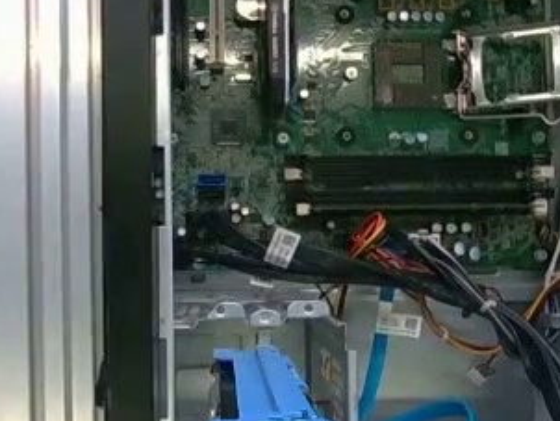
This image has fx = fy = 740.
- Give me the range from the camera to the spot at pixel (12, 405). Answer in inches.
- Approx. 17.4 in.
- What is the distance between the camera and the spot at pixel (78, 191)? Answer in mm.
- Approx. 454 mm.
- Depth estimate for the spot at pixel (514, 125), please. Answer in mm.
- Approx. 462 mm.
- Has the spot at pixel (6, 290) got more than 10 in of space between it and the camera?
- Yes.
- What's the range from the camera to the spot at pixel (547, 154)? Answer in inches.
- Approx. 18.0 in.
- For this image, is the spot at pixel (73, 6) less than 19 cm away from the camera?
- No.
